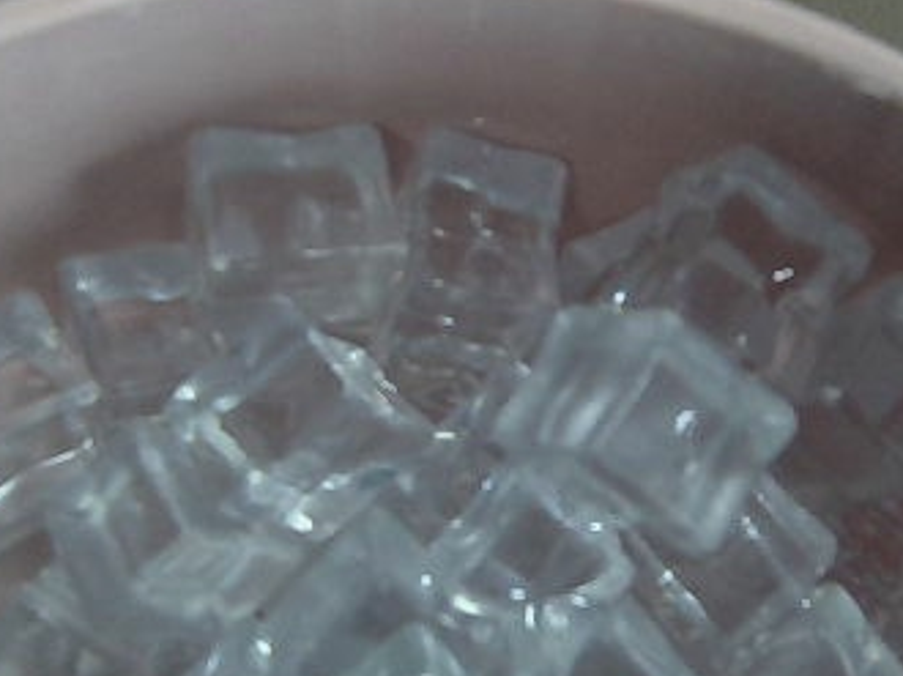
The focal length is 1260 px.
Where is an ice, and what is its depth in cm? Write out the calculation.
Position in the image: (630, 392)
Opposite edges: (540, 350), (754, 484)
Apparent size = √((754 - 540)² + (484 - 350)²) = 252 px
True size ≈ 2.9 cm
Distance from the camera = focal length · true size / apparent size = 1260 · 2.9 / 252 = 14.5 cm
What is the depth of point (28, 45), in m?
0.11
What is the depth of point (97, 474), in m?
0.16
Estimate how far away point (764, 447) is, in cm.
14.0
